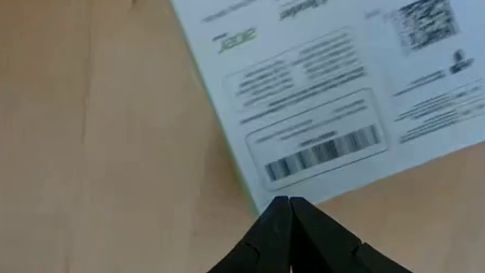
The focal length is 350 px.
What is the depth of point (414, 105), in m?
0.10
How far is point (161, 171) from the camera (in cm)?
13.2
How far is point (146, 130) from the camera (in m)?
0.13
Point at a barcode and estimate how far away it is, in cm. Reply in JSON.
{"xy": [361, 139], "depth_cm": 10.8}
